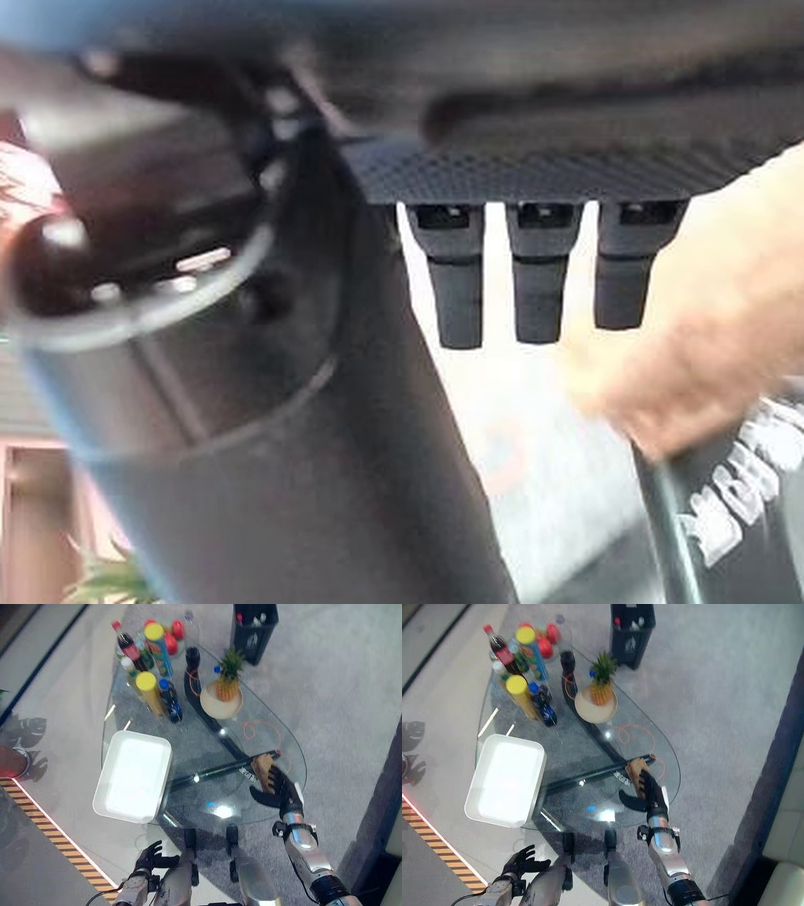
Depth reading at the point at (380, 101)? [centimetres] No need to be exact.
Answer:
6cm
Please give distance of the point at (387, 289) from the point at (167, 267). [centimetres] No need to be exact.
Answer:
2cm
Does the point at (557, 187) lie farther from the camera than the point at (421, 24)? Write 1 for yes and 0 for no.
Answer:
1
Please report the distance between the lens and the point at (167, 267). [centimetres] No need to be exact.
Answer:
6cm
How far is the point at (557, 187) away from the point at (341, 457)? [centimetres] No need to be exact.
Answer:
4cm
